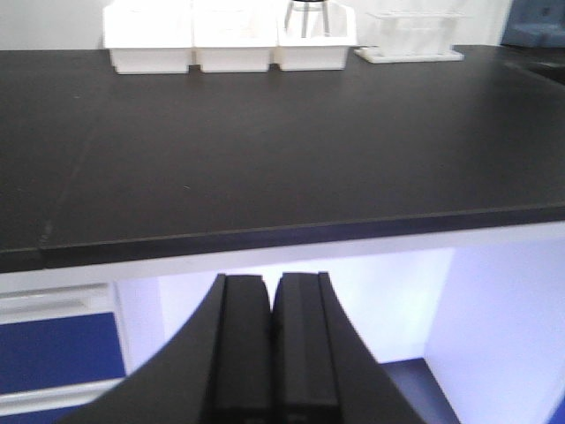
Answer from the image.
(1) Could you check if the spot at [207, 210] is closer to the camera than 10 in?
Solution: no
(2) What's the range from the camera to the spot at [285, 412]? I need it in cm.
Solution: ~7.1 cm
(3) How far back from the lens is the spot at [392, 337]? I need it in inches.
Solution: ~53.1 in
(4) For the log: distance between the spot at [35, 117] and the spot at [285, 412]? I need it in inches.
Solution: ~26.5 in
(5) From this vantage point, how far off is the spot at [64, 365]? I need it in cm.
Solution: ~49.5 cm
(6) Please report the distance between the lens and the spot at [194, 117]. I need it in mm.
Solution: ~649 mm
